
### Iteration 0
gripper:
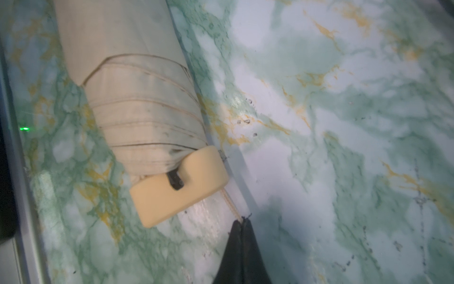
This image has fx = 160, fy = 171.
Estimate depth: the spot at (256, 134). 11.2 cm.
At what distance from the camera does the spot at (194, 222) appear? 11.0 cm.

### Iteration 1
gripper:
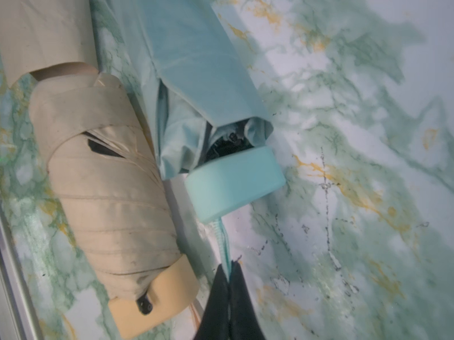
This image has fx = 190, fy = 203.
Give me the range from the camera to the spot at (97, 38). 16.1 cm.
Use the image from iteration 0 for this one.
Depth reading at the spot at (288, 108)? 11.2 cm.
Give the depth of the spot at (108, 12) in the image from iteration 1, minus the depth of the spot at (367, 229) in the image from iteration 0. 6.3 cm.
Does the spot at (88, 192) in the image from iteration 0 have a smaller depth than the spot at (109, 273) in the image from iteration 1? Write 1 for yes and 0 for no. 0
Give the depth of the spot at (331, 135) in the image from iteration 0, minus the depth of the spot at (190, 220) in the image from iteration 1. -3.1 cm.
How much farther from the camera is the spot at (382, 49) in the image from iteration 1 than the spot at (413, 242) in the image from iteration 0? 2.8 cm.
